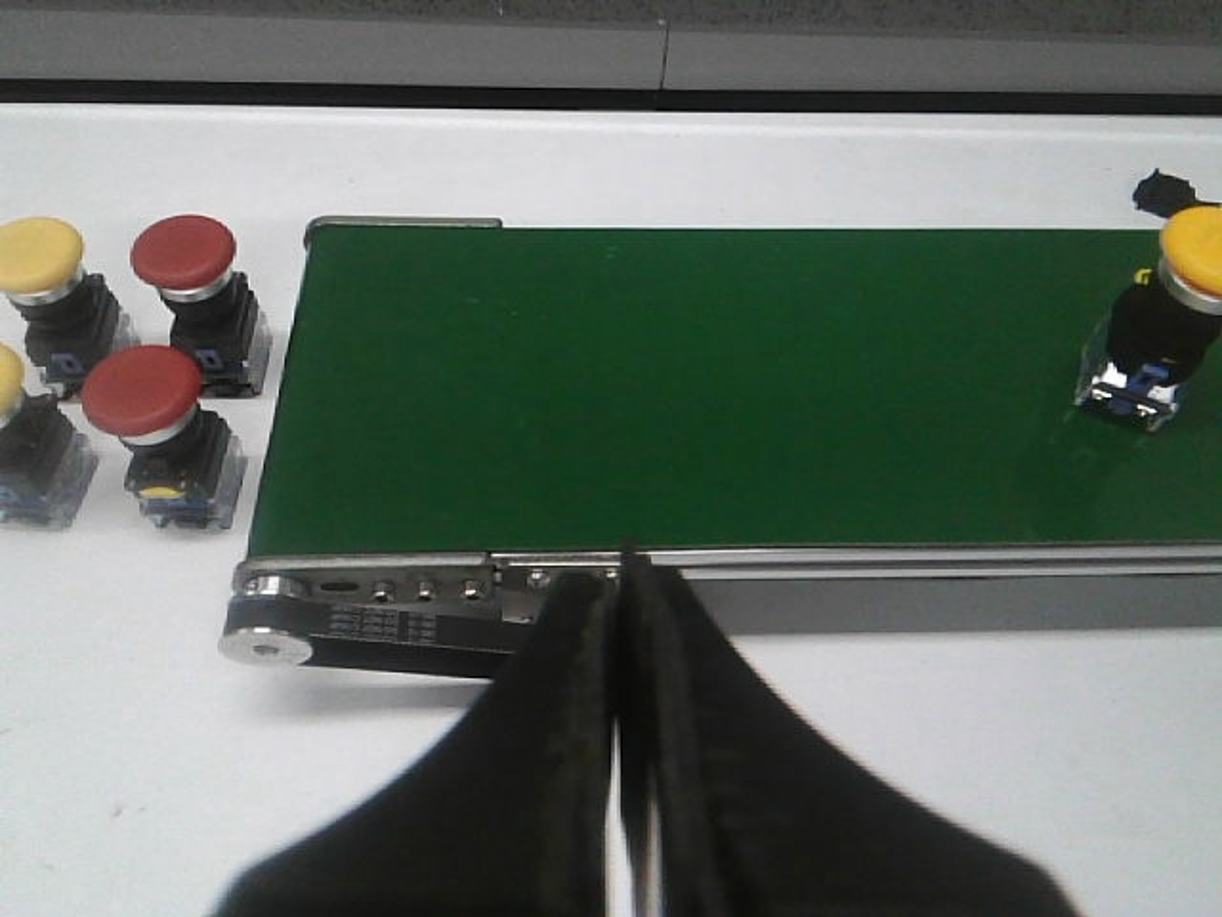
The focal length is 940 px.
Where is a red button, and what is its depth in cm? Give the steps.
Location: (188, 249)
Edge pixels: (132, 252), (233, 252)
Size in the image = 233 - 132 = 101 px
True size ≈ 3.8 cm
Distance = focal length × true size / size in the image = 940 × 3.8 / 101 = 35.4 cm
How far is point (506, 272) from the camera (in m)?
0.378
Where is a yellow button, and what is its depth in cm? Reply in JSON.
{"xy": [41, 247], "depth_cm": 36.8}
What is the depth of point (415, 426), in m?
0.333
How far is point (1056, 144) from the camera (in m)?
0.551
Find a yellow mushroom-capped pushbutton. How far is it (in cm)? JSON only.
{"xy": [10, 363], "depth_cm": 33.6}
